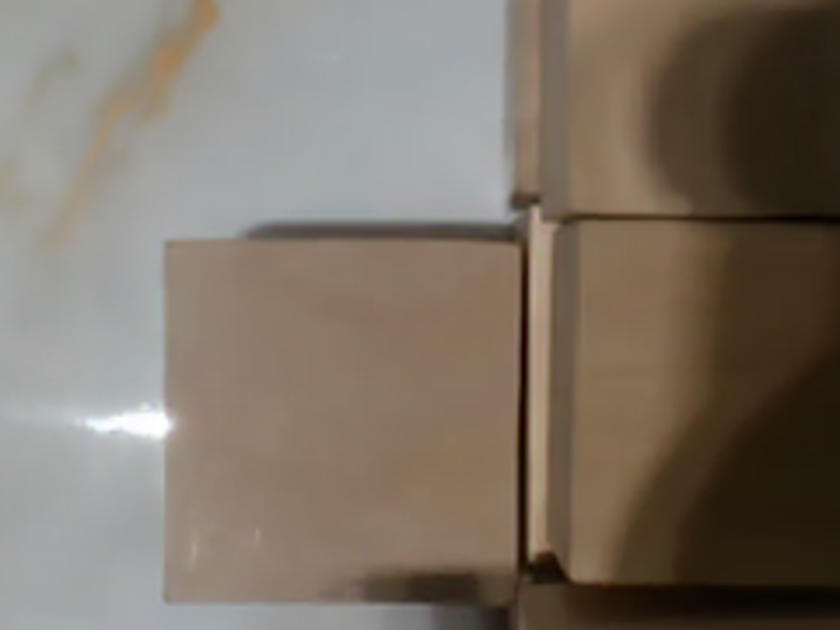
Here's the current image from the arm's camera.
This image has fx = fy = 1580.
The block near [341, 341] is roughly 2.2 inches across.
Measured from the camera, the block near [341, 341] is 9.9 inches away.
